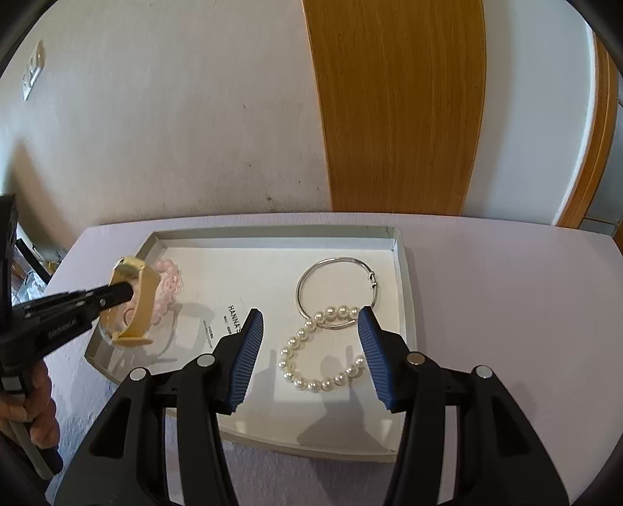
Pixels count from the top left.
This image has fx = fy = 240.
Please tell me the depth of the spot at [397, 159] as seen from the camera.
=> 8.8 inches.
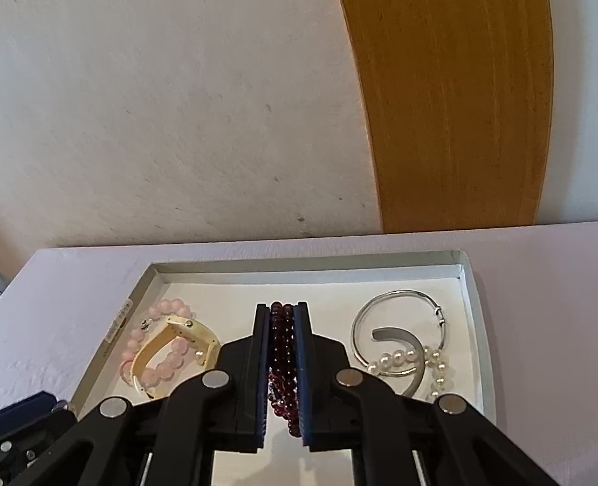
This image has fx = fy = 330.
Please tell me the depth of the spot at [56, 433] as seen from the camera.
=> 4.6 inches.
